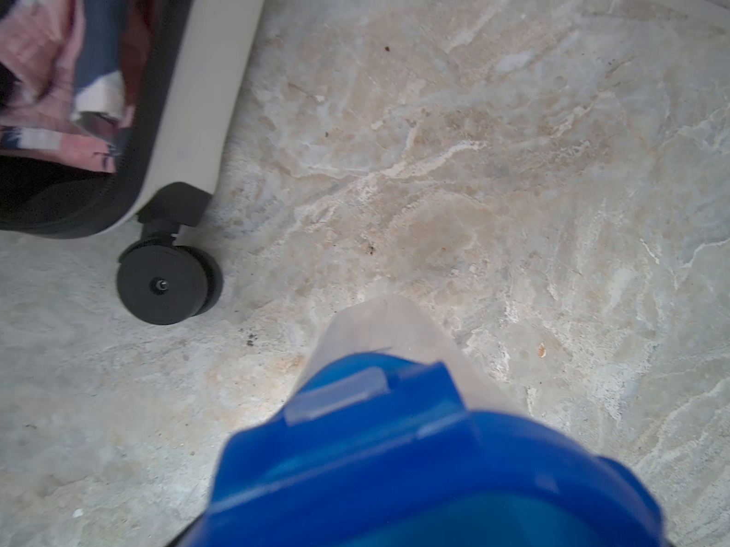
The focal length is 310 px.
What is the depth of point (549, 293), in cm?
27.8
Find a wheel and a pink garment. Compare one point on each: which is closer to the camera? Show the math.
Wheel: pixel (167, 277), depth ~ 23.4 cm
Pink garment: pixel (45, 31), depth ~ 17.0 cm
Depths: 17.0 < 23.4
Closer to the camera: pink garment
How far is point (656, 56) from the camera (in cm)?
27.1
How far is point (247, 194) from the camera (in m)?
0.275
